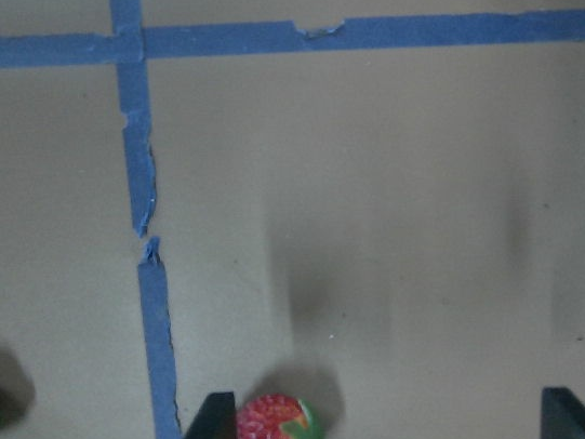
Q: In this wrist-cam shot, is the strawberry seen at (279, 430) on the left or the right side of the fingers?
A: left
